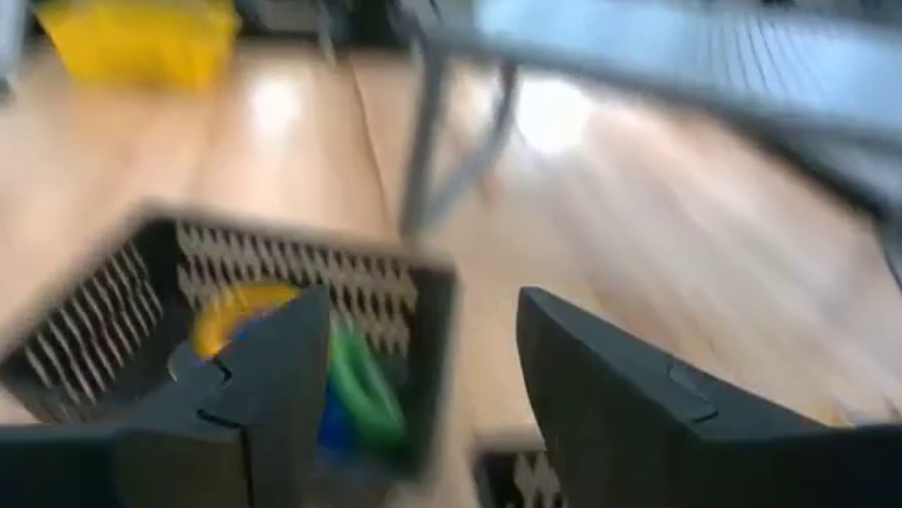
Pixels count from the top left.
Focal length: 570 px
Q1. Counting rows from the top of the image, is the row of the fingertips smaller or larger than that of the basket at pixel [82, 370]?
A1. The row number is smaller for the fingertips.

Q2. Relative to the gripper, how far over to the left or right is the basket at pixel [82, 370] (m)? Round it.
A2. About 0.13m to the left.

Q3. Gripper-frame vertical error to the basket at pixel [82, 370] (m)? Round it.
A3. Move 0.08m down.

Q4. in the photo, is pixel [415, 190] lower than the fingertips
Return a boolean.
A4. False.

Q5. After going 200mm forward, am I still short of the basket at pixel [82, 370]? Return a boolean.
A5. False

